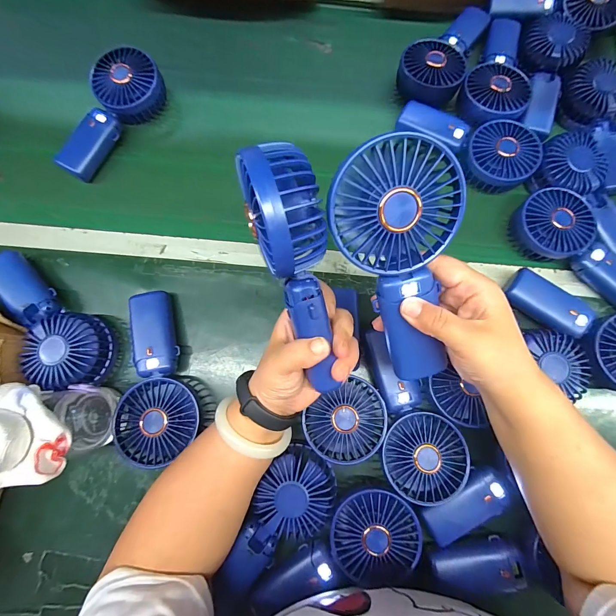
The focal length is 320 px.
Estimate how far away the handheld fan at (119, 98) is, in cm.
43.2
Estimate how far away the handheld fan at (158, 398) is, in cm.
35.2
